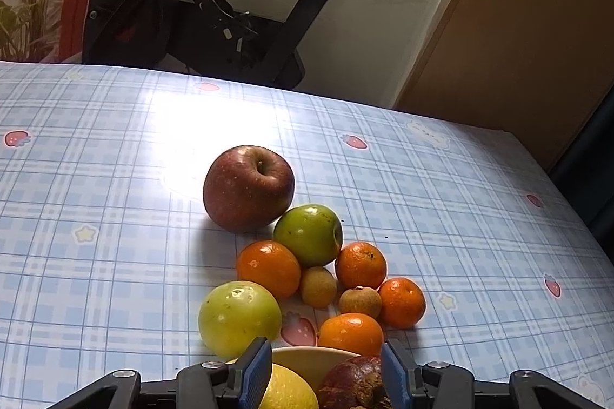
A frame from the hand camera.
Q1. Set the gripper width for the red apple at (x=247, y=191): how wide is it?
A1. 2.5 in

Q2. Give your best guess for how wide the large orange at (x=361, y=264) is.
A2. 1.4 in

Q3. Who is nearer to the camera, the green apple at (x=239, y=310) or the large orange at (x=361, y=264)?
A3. the green apple

